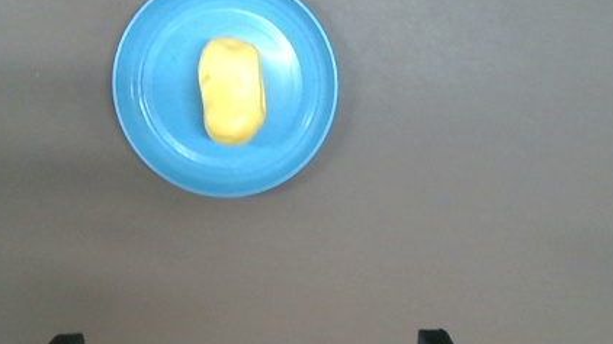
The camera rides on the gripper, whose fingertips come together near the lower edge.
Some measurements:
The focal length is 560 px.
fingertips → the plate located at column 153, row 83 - 37.5 centimeters
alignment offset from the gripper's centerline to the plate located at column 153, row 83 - 10.8 centimeters left, then 6.8 centimeters up
